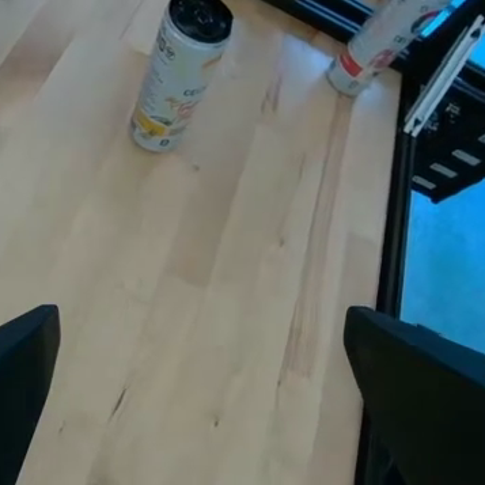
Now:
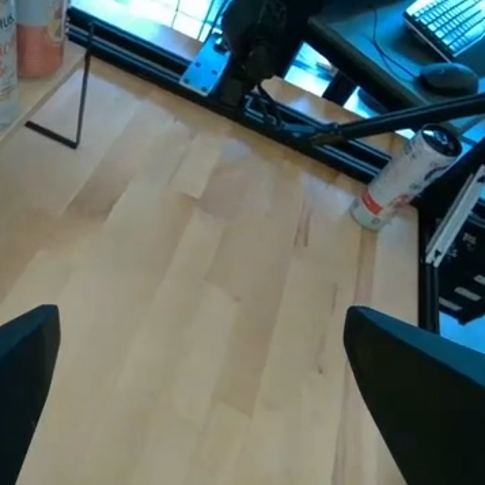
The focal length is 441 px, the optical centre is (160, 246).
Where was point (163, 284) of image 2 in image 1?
[112, 153]
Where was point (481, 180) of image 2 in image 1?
[475, 34]
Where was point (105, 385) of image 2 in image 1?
[46, 259]
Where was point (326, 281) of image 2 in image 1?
[294, 151]
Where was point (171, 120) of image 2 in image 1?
out of view
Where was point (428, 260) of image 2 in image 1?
[406, 129]
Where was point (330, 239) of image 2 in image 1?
[302, 106]
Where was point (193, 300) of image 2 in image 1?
[146, 170]
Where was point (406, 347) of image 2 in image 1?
on the gripper
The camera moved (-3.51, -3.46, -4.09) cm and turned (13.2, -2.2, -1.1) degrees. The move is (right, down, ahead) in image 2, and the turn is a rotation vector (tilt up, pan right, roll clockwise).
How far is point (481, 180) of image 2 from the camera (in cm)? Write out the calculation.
Match in image 1: (475, 34)
Lens distortion: too large to triangulate
Depth ~ 62.1 cm
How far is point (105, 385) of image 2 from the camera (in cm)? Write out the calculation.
Match in image 1: (46, 259)
Lens distortion: small
Corrected for the turn = (46, 259) rotated by (-13.2, 2.2, 1.1) degrees = (59, 361)
Shift in x = 59 - 105 = -46 px
Pixels from centre = 59 - 160 = -101 px
Depth = (focal length * move right - pixels from centre * move ahead) / shift = (441 * (-3.51) - (-101) * (-4.09)) / (-46) = (-1547.91 - 413.09) / (-46) = -1961 / (-46) = 42.6 cm
